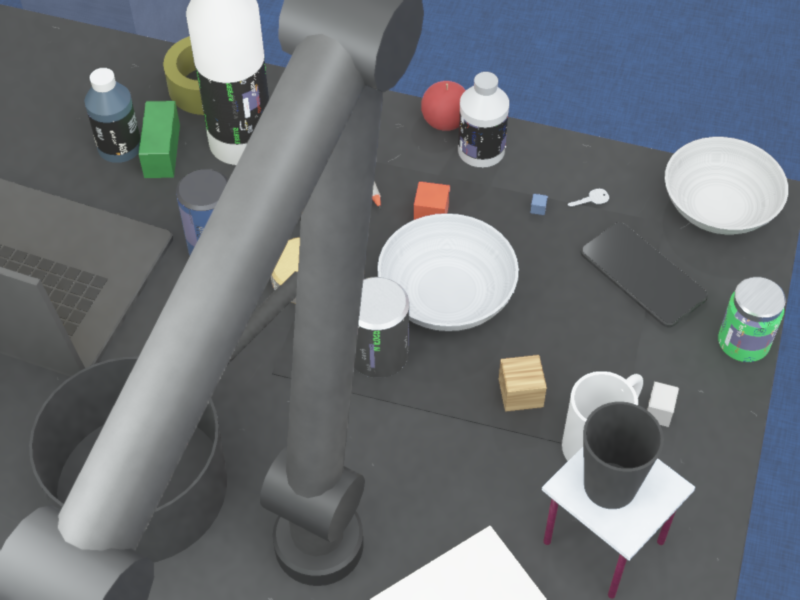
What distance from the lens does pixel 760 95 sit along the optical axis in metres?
2.985

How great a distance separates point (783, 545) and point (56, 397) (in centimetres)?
141.3

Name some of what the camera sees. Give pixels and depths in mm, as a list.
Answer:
- bottle (483, 122): 1721 mm
- can (382, 328): 1507 mm

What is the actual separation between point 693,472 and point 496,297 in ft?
1.045

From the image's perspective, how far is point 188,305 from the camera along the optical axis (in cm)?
91.6

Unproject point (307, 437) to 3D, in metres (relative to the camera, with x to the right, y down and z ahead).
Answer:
(-0.088, 0.130, 1.266)

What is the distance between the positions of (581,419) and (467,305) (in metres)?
0.268

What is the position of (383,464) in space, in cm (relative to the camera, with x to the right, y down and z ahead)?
(-1.9, 18.8, 152.9)

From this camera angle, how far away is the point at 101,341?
5.298 feet

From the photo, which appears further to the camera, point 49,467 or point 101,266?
point 101,266

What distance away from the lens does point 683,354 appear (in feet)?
5.300

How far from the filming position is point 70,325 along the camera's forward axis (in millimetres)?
1627

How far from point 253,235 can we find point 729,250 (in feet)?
3.087

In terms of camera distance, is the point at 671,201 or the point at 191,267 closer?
the point at 191,267

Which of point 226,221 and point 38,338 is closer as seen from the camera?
point 226,221

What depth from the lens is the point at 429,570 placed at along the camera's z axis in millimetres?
1414

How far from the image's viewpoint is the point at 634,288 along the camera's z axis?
5.448 feet

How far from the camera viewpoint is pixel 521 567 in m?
1.416
